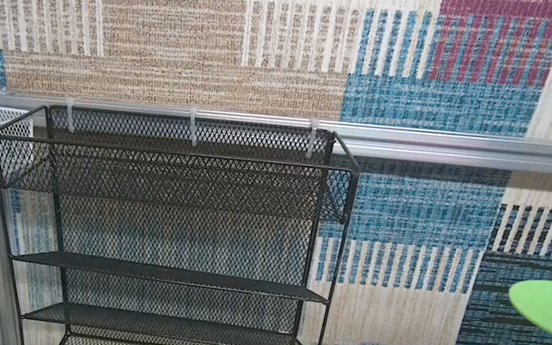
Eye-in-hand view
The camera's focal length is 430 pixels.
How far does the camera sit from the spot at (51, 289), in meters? Approximately 0.529 meters.
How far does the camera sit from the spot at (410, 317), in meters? Approximately 0.616 meters.
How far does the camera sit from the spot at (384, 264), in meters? Approximately 0.595 meters.
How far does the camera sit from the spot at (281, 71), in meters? Approximately 0.514 meters.
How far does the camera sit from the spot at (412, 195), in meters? Approximately 0.573 meters.
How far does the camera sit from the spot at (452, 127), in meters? Approximately 0.552 meters.
